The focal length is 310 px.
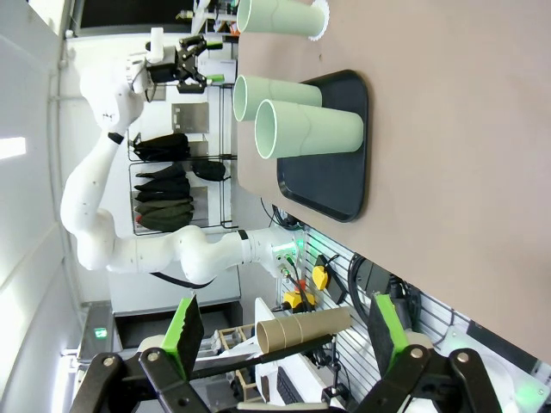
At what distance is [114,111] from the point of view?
23.17 inches

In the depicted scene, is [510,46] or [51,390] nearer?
[510,46]

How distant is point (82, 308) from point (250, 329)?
2869 millimetres

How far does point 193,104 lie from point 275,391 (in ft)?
12.38

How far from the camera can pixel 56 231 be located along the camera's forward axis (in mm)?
3524

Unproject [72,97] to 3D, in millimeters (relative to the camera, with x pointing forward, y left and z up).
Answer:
(3540, 2913, 1679)

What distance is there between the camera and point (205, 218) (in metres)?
4.38

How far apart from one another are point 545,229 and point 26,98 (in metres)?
4.16

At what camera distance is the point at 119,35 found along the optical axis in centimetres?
353.1

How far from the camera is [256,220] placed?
3.51m

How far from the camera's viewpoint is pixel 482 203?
29.3 centimetres

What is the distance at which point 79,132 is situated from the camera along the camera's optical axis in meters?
3.68

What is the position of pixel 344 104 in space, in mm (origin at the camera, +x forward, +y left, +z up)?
(509, -118, 192)

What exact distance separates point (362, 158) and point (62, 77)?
4767 millimetres

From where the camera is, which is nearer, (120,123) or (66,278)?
(120,123)

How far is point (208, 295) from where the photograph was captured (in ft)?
15.73

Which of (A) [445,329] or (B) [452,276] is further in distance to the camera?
(A) [445,329]

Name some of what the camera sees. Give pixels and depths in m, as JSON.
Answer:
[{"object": "green light", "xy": [285, 246], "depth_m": 1.016}]
